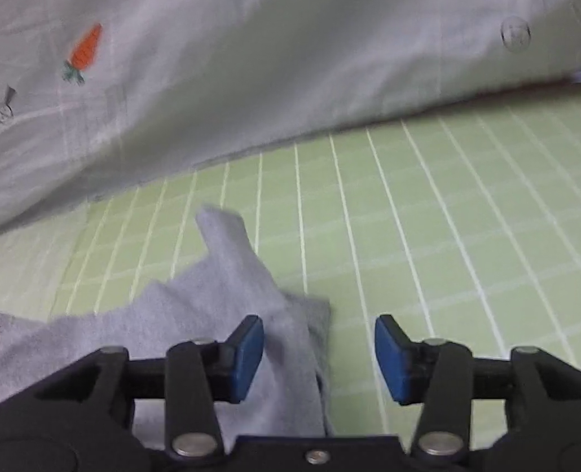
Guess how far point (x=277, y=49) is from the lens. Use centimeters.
around 38.5 cm
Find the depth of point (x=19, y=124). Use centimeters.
around 42.7 cm
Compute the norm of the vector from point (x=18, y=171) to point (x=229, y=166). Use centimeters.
around 28.8 cm
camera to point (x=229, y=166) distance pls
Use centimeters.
around 45.5 cm
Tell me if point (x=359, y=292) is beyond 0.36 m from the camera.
no
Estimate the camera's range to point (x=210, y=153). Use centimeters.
around 46.1 cm
